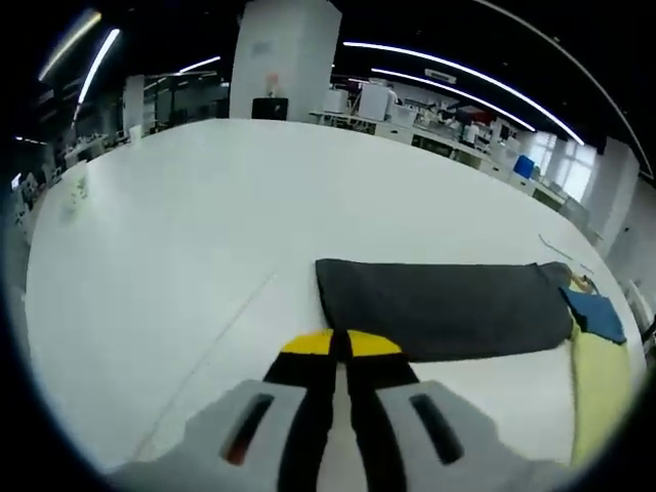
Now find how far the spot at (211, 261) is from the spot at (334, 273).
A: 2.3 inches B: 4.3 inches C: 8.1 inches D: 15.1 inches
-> B
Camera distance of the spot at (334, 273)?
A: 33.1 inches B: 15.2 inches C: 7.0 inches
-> C
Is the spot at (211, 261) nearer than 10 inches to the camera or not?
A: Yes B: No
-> A
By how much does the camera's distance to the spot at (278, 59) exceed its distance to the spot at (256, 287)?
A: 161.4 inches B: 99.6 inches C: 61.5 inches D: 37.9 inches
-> C
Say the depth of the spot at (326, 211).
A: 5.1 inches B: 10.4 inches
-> B
